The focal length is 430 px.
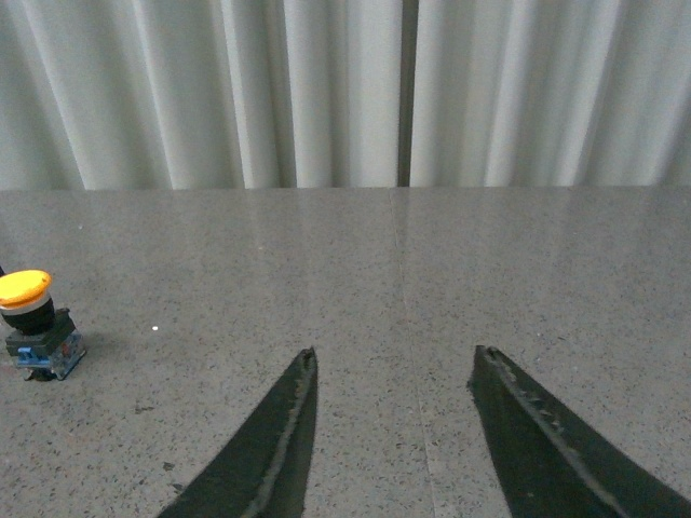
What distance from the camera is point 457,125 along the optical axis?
2.173 ft

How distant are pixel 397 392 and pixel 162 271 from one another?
0.291 meters

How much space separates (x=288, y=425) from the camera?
0.073 metres

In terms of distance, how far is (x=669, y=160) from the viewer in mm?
668

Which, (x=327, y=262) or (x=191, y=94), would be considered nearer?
(x=327, y=262)

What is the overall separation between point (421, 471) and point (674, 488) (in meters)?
0.143

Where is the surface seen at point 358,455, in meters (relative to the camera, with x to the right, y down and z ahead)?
(0.008, 0.118, 0.263)

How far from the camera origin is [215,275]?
0.448 m

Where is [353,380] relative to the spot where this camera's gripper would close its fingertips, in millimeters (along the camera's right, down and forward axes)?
(-2, 63, 217)

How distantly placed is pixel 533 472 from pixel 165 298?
0.398m

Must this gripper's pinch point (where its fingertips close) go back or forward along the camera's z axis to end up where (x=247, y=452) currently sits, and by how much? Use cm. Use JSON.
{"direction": "back", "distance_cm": 3.5}

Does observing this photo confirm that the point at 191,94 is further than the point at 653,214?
Yes

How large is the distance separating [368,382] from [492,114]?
1.620ft

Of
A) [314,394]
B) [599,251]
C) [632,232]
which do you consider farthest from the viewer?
[632,232]

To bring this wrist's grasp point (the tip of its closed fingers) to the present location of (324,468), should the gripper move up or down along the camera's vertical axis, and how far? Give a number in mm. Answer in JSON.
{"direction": "down", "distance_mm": 100}

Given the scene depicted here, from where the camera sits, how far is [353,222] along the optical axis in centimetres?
56.2

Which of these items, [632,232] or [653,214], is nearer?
[632,232]

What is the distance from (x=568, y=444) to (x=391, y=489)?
20.4cm

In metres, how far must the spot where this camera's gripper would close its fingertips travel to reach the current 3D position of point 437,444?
0.198

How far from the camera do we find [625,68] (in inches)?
24.10

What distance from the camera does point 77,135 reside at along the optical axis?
65.3cm

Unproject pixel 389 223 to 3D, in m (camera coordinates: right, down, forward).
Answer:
(0.056, -0.052, 0.558)

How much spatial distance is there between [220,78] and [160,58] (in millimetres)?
89

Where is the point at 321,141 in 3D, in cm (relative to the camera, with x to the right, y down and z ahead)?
(-3.8, -18.9, 66.5)

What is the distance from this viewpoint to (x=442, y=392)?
0.306 metres

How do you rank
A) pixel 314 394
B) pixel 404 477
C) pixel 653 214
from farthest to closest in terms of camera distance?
pixel 653 214 > pixel 404 477 > pixel 314 394

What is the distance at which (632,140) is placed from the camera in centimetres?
66.2
